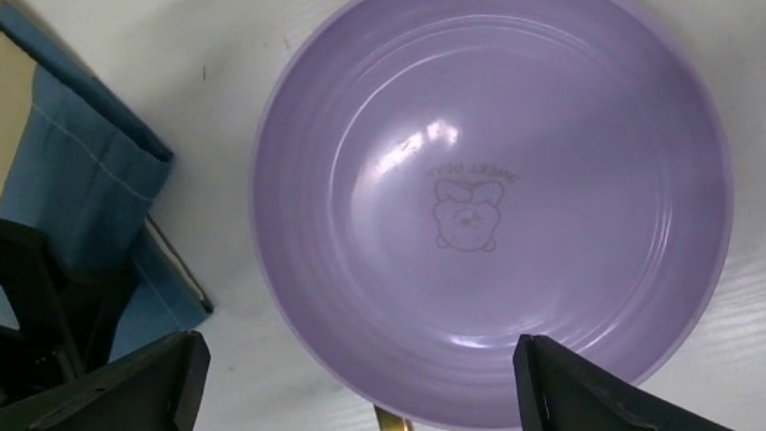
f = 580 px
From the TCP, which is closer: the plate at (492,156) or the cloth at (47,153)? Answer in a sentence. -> The plate is the closer one.
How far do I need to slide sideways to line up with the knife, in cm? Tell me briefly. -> 1.3 cm right or so.
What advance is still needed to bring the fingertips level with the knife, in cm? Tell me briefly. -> 5.3 cm forward.
